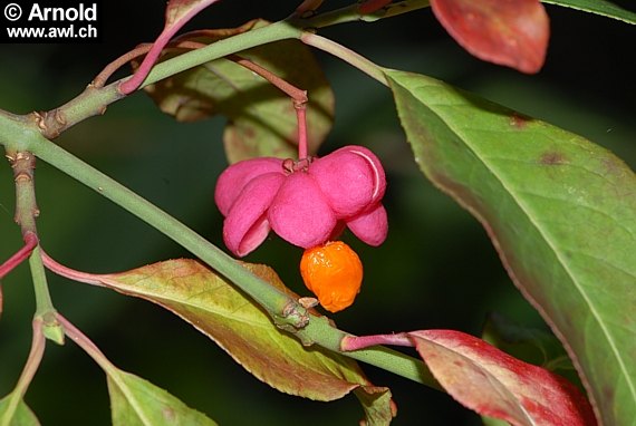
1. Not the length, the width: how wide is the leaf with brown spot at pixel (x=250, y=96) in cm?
I'd put it at 2 cm.
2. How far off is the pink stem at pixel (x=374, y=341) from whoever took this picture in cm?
Somewhere near 14 cm.
